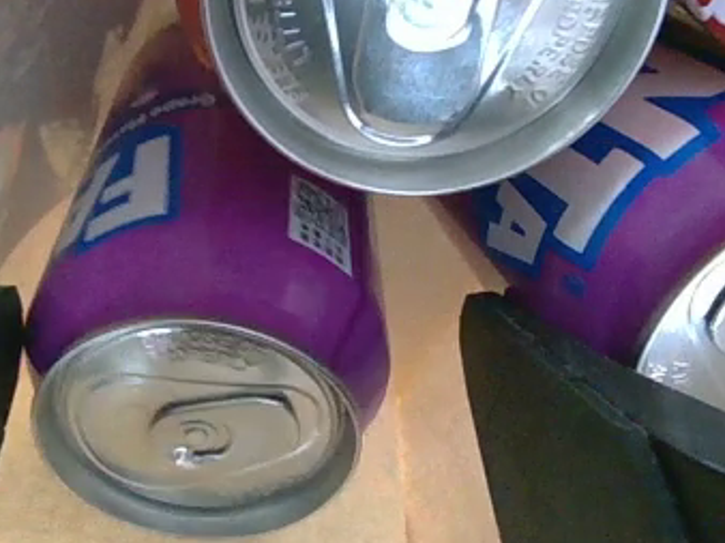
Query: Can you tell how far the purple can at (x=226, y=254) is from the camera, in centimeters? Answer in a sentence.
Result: Measured from the camera, the purple can at (x=226, y=254) is 12.1 centimeters away.
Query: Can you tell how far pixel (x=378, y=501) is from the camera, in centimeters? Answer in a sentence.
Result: Measured from the camera, pixel (x=378, y=501) is 23.6 centimeters away.
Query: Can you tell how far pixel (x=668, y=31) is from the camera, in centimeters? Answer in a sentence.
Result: Measured from the camera, pixel (x=668, y=31) is 12.8 centimeters away.
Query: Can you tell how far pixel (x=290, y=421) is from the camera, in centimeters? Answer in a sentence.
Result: Measured from the camera, pixel (x=290, y=421) is 13.0 centimeters away.
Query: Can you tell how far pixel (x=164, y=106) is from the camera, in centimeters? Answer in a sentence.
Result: Measured from the camera, pixel (x=164, y=106) is 14.4 centimeters away.
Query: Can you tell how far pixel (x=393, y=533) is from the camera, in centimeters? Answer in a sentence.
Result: Measured from the camera, pixel (x=393, y=533) is 23.4 centimeters away.
